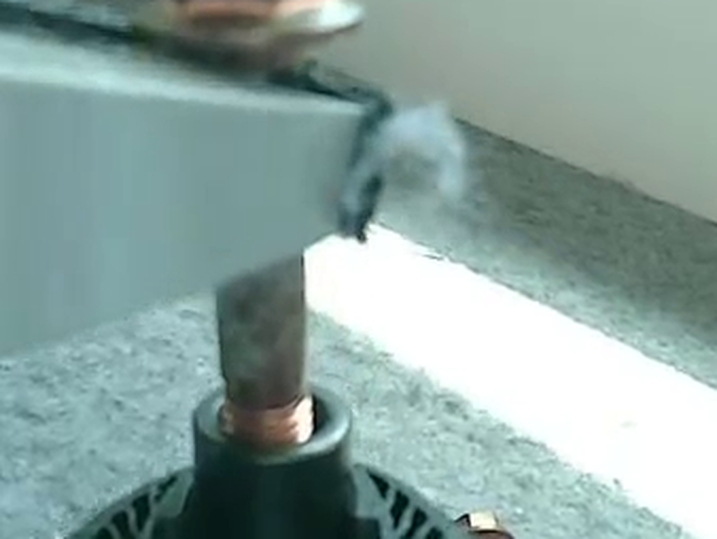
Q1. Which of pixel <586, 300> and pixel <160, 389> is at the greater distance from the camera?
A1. Pixel <586, 300>.

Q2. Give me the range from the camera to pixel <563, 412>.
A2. About 333 mm.

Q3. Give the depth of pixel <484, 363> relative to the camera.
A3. About 350 mm.

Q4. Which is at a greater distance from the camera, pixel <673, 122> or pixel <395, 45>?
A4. Pixel <395, 45>.

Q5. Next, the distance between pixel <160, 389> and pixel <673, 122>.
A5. About 288 mm.

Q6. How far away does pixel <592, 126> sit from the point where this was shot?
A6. About 493 mm.

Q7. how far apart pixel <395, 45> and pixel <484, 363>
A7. About 254 mm.

